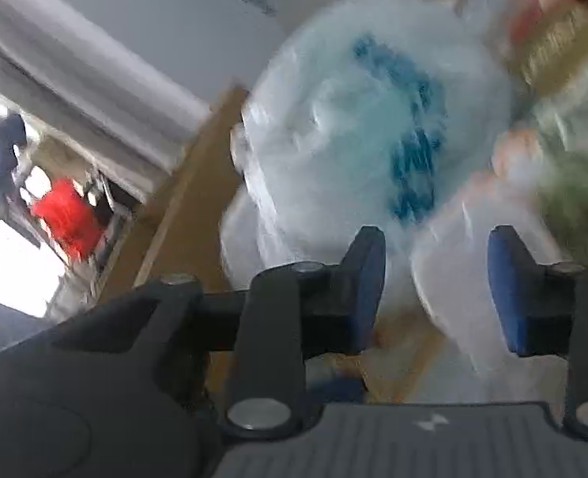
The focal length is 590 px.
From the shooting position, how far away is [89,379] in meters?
0.072

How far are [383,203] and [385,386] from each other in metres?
0.111

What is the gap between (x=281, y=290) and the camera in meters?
0.095

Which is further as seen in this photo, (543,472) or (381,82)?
(381,82)

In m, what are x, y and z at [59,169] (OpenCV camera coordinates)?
(-1.150, -0.281, 2.718)

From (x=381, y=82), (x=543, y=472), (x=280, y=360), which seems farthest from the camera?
(x=381, y=82)

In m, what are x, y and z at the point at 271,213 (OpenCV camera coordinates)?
(-0.012, -0.014, 0.318)

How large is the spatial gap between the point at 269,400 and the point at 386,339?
0.247 meters

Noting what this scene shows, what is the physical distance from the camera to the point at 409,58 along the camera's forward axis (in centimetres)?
30.6

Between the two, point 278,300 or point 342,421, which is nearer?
point 342,421

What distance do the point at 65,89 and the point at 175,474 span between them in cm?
207.9

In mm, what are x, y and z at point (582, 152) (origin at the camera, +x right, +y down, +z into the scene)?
(84, -24, 158)

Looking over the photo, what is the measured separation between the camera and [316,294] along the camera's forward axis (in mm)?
101

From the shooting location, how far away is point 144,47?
72.93 inches

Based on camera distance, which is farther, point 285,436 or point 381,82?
point 381,82

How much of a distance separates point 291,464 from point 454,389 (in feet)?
0.754

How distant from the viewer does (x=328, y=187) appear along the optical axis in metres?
0.288

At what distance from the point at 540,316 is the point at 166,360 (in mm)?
57

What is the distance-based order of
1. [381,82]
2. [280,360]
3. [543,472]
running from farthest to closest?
[381,82], [280,360], [543,472]

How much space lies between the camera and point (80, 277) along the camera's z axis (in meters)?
2.735

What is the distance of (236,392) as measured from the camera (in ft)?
0.231

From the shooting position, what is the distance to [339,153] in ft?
0.959

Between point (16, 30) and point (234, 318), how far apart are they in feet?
7.092
